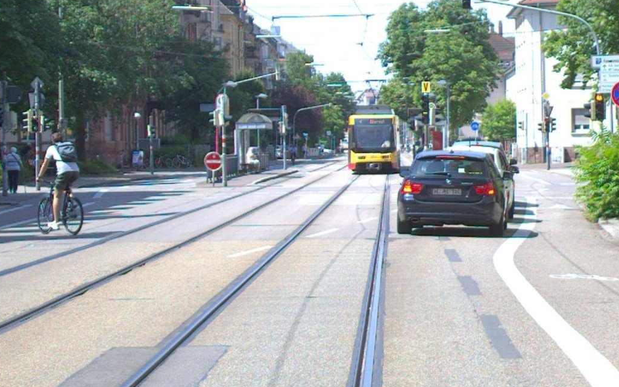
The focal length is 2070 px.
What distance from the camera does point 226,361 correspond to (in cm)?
1439

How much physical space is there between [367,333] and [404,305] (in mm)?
2692

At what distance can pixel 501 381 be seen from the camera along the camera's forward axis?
13.1m

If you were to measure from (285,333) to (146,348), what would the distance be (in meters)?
1.46

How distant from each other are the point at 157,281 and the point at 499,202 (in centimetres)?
1150

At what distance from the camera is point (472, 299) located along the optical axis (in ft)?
65.2

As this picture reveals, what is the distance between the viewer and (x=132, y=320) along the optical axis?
17.9 meters

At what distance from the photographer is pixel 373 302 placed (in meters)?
19.7

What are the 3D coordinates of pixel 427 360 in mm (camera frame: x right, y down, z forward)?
(826, 1157, 14447)

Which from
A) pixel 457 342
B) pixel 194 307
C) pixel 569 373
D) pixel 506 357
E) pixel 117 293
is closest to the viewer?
pixel 569 373

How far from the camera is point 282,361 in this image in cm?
1427

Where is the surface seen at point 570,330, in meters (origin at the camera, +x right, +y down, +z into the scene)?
(2.11, 1.10, 16.66)

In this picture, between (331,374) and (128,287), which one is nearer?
(331,374)

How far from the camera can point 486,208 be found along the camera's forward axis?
3336 centimetres

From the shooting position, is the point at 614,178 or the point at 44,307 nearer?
the point at 44,307

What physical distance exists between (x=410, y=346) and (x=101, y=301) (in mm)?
5627

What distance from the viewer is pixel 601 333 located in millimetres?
16611

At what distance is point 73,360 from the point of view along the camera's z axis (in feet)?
47.8

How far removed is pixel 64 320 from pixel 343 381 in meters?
5.52

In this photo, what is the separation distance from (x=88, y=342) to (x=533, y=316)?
4.09m

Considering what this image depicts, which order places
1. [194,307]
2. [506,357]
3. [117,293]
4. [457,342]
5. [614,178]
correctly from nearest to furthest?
[506,357]
[457,342]
[194,307]
[117,293]
[614,178]

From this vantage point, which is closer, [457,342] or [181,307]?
[457,342]

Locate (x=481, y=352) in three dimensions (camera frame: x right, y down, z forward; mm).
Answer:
(1233, 1137, 14783)
